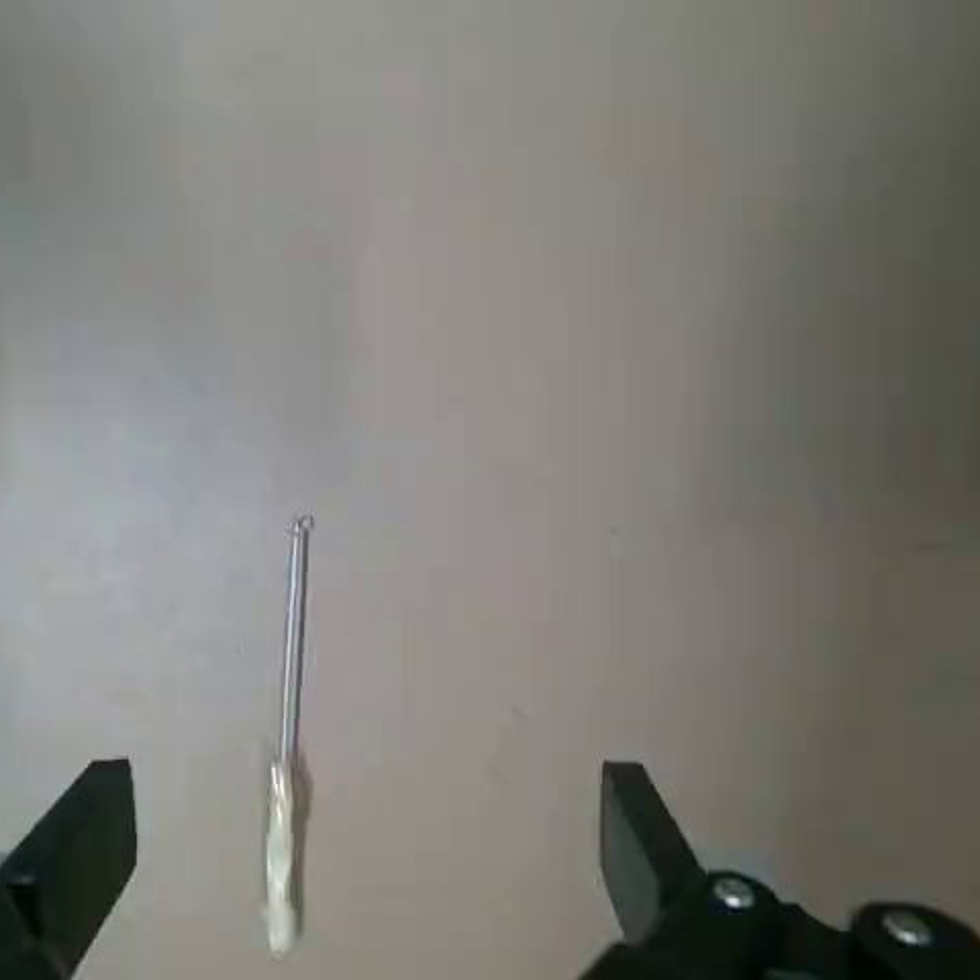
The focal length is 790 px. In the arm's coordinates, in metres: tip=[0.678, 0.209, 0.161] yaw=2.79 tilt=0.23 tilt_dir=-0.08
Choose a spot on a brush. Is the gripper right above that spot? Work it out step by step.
Brush: pixel (288, 756)
Going straight down, the gripper lands at: (481, 572)
Gap right in the picture ≈ -0.081 m
Gap up in the picture ≈ -0.085 m
Picture right, in the arm's axes = (cos(yaw), sin(yaw)) = (cos(2.79), sin(2.79)) = (-0.939, 0.344)
Picture up, in the arm's axes = (-sin(yaw), cos(yaw)) = (-0.344, -0.939)
Move = gap right · picture right + gap up · picture up = -0.081 · (-0.939, 0.344) + (-0.085) · (-0.344, -0.939) = (0.105, 0.052) m
Target = tip + move = (0.678, 0.209) + (0.105, 0.052) = (0.783, 0.261) m
Distance to move = √(0.105² + 0.052²) = 0.117 m
Lined up (within 0.02 m)? 0.117 ≥ 0.02, so no
